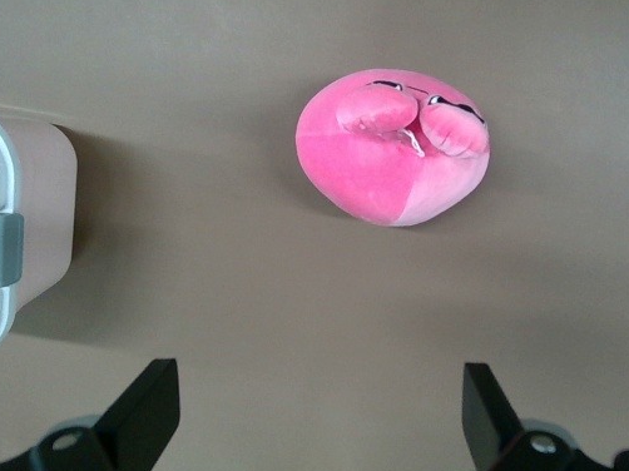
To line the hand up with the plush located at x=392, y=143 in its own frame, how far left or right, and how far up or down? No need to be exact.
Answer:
2 in right, then 3 in up
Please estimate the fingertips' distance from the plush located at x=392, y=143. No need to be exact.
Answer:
10 in
